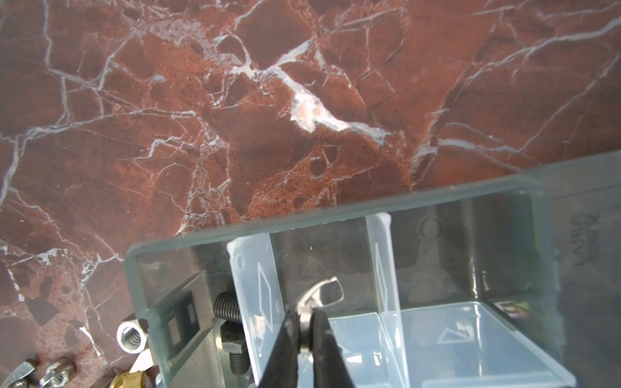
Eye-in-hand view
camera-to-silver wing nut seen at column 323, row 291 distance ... 15.2 cm
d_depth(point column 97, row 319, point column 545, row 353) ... 8.2 cm
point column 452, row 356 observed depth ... 10.5 cm
